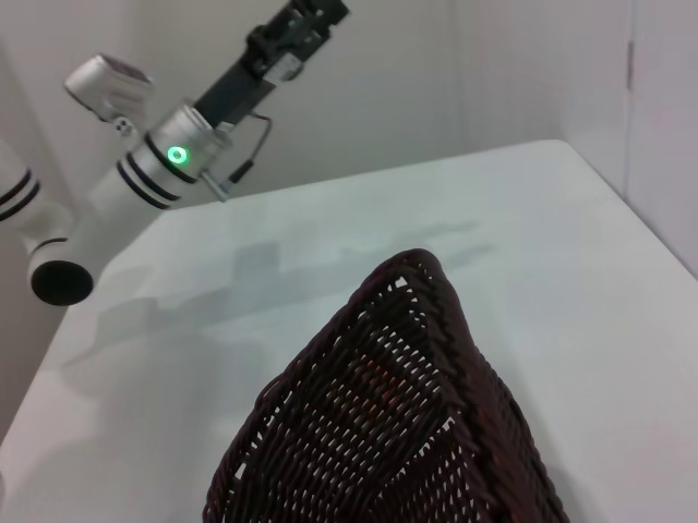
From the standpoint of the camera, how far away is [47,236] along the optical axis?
21.31 inches

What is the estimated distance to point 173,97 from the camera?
0.880m

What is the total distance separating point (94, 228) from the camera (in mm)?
547

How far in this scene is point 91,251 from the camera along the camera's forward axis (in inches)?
21.70

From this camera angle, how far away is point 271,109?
35.27 inches

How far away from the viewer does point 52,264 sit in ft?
1.757
